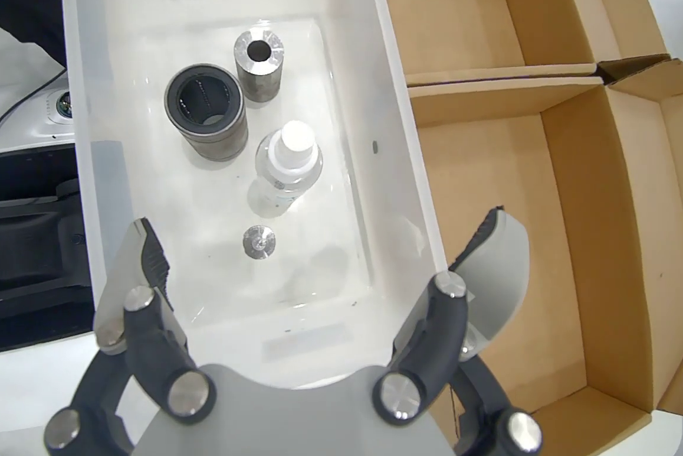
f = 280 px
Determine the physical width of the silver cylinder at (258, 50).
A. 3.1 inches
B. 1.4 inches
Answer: B. 1.4 inches
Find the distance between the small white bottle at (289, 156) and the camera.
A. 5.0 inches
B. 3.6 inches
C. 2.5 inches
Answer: A. 5.0 inches
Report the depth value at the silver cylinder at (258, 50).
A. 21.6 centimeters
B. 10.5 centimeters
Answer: A. 21.6 centimeters
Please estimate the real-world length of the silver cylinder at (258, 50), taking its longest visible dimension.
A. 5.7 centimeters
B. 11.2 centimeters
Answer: A. 5.7 centimeters
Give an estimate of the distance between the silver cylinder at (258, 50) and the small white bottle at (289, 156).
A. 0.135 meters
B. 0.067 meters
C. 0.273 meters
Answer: A. 0.135 meters
